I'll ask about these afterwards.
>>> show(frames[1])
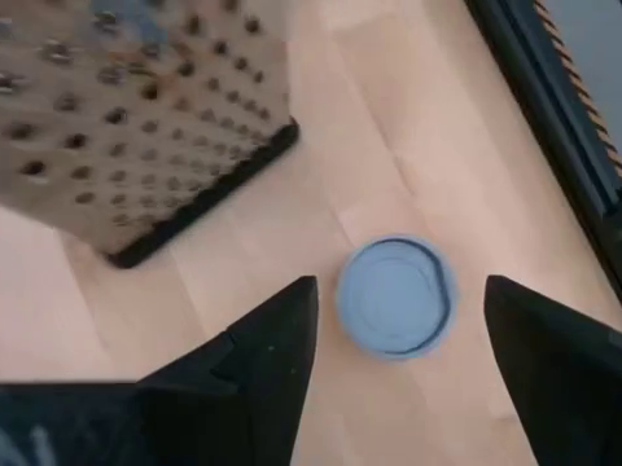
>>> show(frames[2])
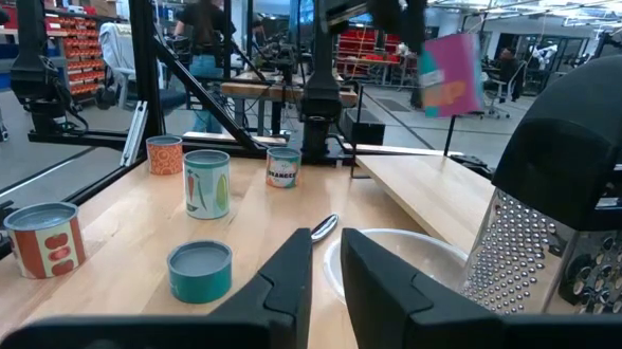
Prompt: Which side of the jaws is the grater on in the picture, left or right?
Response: Right.

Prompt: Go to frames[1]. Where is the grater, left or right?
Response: Left.

